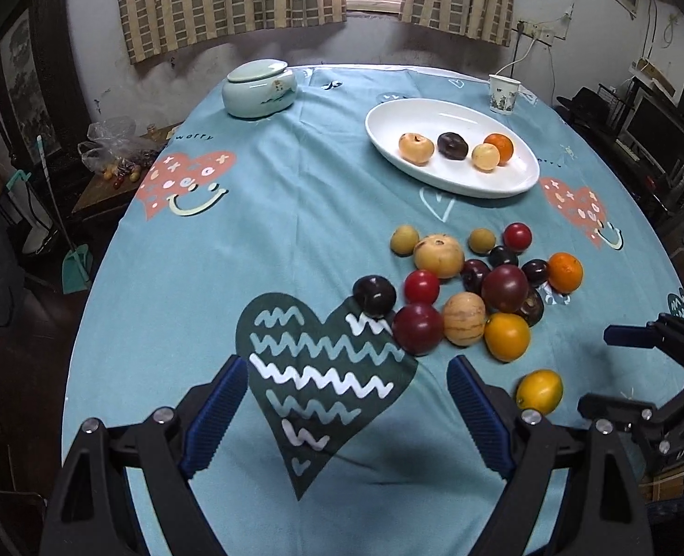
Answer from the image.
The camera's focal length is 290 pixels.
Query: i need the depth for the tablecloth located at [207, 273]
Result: About 24.3 cm.
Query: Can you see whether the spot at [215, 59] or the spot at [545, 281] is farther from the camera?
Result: The spot at [215, 59].
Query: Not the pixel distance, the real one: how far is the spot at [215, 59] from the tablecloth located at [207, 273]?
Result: About 112.2 cm.
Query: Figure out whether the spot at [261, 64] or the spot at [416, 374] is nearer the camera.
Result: The spot at [416, 374].
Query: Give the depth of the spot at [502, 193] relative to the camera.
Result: About 26.9 cm.
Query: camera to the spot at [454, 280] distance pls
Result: About 24.5 cm.
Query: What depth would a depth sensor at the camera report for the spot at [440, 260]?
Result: About 22.3 cm.
